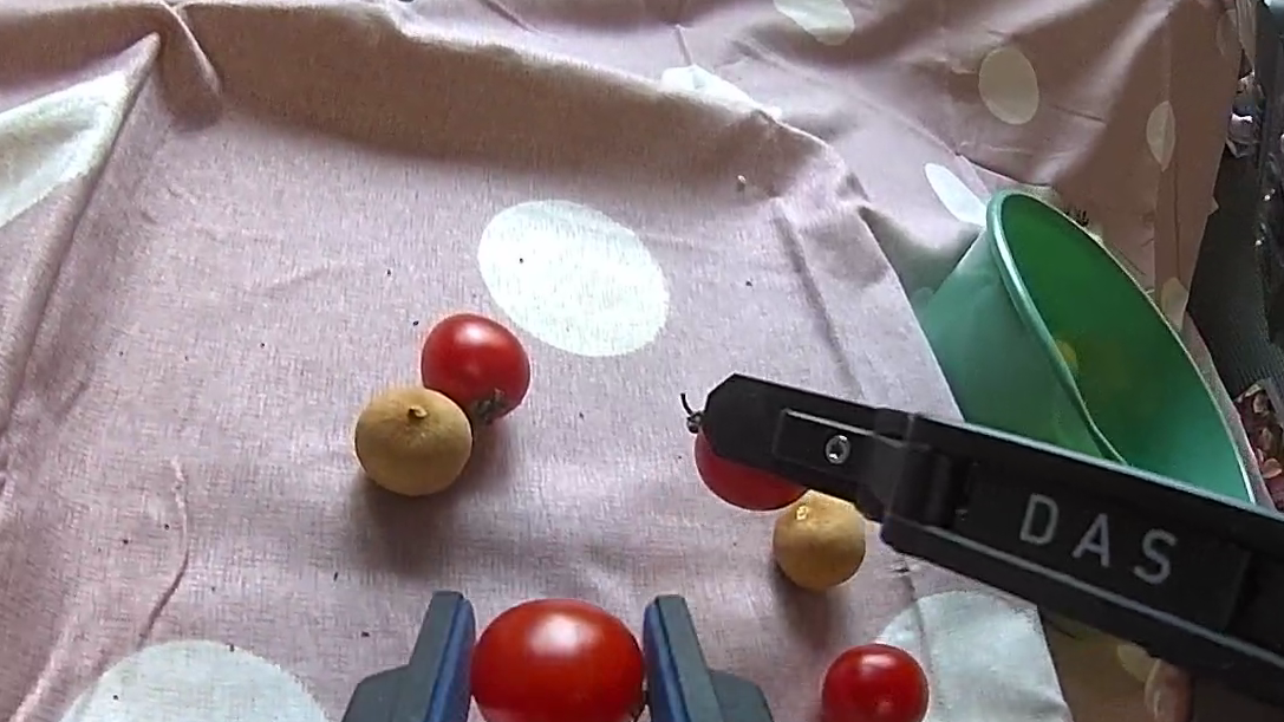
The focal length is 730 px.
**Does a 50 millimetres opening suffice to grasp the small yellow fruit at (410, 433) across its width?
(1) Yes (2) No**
(1) Yes

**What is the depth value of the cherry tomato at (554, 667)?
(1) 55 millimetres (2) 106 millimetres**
(2) 106 millimetres

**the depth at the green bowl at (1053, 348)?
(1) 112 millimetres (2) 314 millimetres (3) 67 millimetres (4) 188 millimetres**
(4) 188 millimetres

